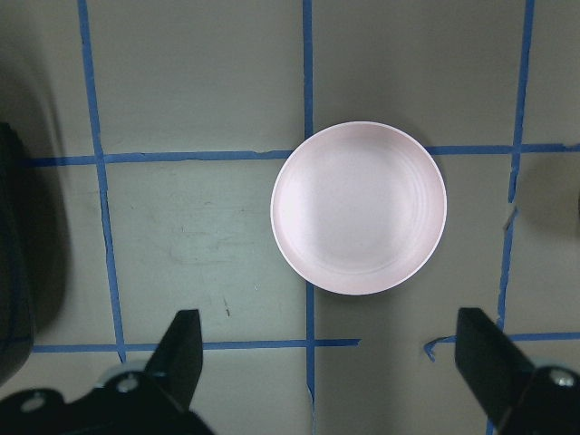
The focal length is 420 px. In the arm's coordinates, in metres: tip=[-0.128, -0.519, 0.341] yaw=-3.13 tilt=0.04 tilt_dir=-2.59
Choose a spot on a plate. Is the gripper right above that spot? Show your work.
Plate: at (359, 203)
Spot straight below the gripper: (305, 196)
Error right in the picture: about 0.062 m
Error up in the picture: about -0.011 m
Picture right, in the arm's axes = (cos(yaw), sin(yaw)) = (cos(-3.13), sin(-3.13)) = (-1.000, -0.012)
Picture up, in the arm's axes = (-sin(yaw), cos(yaw)) = (0.012, -1.000)
Move = error right * picture right + error up * picture up = 0.062 * (-1.000, -0.012) + (-0.011) * (0.012, -1.000) = (-0.062, 0.010) m
Goal = tip + move = (-0.128, -0.519) + (-0.062, 0.010) = (-0.190, -0.509) m
Distance to move = sqrt((-0.062)^2 + 0.010^2) = 0.063 m
Lined up (within 0.02 m)? 0.063 >= 0.02, so no
